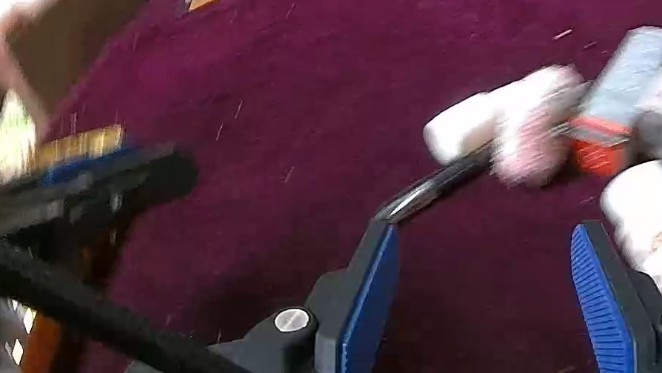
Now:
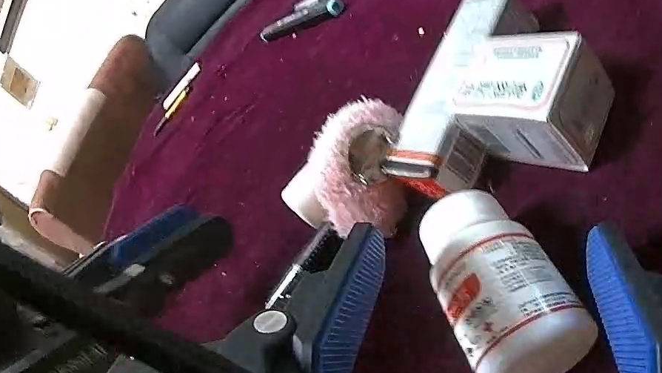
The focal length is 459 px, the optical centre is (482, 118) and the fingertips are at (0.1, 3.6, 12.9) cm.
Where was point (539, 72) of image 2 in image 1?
out of view
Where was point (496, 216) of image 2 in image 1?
out of view
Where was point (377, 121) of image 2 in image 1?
[576, 90]
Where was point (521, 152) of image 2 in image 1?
out of view
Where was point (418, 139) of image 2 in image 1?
[607, 115]
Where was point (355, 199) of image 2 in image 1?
[540, 143]
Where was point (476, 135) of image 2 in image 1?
[645, 129]
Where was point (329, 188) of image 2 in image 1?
[523, 125]
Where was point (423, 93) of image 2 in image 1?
[606, 83]
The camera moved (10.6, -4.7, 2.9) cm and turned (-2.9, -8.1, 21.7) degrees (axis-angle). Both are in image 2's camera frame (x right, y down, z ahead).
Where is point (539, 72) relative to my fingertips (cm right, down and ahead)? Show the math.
Match in image 1: out of view, so can't triangulate
Depth by eye ≈ 14.5 cm
Right of the camera = (x - centre x) · depth / focal length = (539 - 482) · 14.5 / 459 = 1.8 cm
Down from the camera = (y - centre y) · depth / focal length = (72 - 118) · 14.5 / 459 = -1.5 cm
Offset = (right, down, depth) - fingertips = (1.8, -1.5, 14.5) - (0.1, 3.6, 12.9) = (1.7, -5.1, 1.6) cm
Between the fingers? no
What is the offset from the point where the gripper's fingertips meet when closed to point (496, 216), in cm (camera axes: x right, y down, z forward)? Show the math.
Match in image 1: out of view, so can't triangulate
Depth by eye ≈ 13.7 cm
Right of the camera = (x - centre x) · depth / focal length = (496 - 482) · 13.7 / 459 = 0.4 cm
Down from the camera = (y - centre y) · depth / focal length = (216 - 118) · 13.7 / 459 = 2.9 cm
Offset = (right, down, depth) - fingertips = (0.4, 2.9, 13.7) - (0.1, 3.6, 12.9) = (0.3, -0.7, 0.8) cm
Between the fingers? maybe
